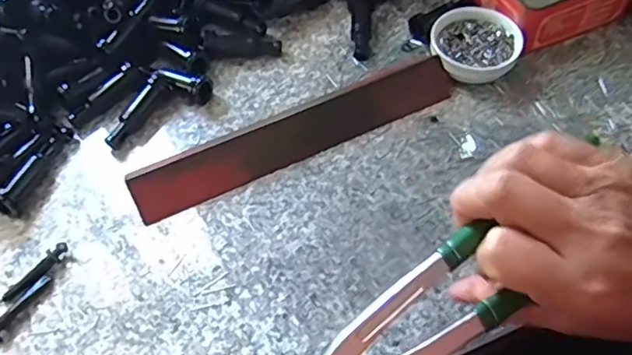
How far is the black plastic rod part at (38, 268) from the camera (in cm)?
38.9
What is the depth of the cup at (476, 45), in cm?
47.6
